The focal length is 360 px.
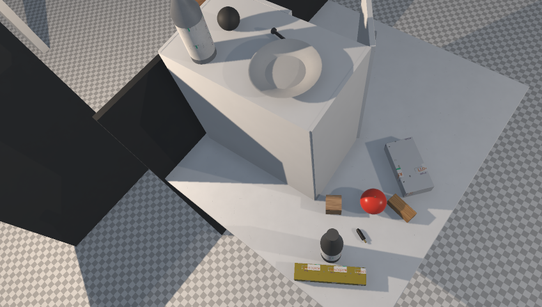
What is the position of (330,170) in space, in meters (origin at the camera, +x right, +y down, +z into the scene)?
(0.183, 0.052, 1.108)

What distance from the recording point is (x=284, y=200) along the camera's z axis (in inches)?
45.65

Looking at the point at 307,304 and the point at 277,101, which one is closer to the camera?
the point at 277,101

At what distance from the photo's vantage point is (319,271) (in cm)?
101.9

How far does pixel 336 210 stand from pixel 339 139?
224 millimetres

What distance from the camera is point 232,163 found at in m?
1.241

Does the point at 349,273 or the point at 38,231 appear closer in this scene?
the point at 349,273

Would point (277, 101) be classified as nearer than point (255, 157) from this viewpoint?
Yes

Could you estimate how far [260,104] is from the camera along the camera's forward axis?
79.2 centimetres

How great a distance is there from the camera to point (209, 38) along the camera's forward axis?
0.819 metres

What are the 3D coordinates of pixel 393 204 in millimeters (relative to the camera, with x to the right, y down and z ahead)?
(364, 151, 1077)

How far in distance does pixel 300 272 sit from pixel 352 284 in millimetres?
148

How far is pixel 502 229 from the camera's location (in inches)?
70.60

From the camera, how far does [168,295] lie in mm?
1869

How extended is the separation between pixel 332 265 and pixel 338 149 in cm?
33.5

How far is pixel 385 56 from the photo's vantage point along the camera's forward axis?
4.430ft

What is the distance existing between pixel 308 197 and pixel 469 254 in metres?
1.101
